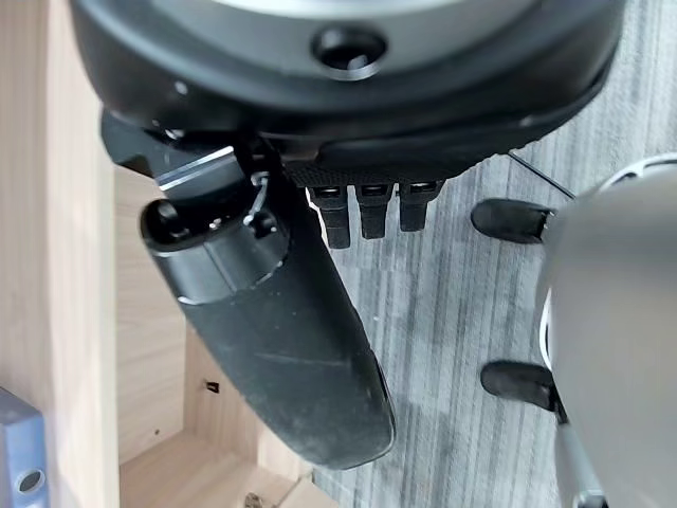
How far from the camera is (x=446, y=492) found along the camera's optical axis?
63.4 cm

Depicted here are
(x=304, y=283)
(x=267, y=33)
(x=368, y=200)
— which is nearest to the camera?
(x=267, y=33)

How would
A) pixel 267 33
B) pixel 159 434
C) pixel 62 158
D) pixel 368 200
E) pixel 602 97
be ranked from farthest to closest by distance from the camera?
pixel 159 434, pixel 602 97, pixel 62 158, pixel 368 200, pixel 267 33

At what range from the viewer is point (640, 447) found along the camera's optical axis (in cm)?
14.6

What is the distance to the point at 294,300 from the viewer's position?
7.1 centimetres

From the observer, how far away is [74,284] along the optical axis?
31.6 centimetres

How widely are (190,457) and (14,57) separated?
0.687 meters

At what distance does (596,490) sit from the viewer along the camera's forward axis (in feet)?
0.625

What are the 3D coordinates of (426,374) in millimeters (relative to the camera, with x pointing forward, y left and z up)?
(632, -174, -215)

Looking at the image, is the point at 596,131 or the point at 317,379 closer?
the point at 317,379

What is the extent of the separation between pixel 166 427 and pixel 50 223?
1.781 feet

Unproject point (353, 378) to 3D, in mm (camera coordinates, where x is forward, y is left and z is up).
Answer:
(87, -4, -31)

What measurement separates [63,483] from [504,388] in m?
0.621

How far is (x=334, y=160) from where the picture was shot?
72 millimetres

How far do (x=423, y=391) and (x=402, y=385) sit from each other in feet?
0.138

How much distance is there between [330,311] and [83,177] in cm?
33.2

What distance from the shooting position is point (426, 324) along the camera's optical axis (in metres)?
0.625

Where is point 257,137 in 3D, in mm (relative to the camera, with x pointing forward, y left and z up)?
(61, 15, 24)

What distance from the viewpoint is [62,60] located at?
0.296m

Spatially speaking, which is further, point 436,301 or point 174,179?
point 436,301

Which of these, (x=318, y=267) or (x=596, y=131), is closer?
(x=318, y=267)

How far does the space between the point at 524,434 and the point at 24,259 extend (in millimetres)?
765

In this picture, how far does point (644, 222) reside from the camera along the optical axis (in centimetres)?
16.1
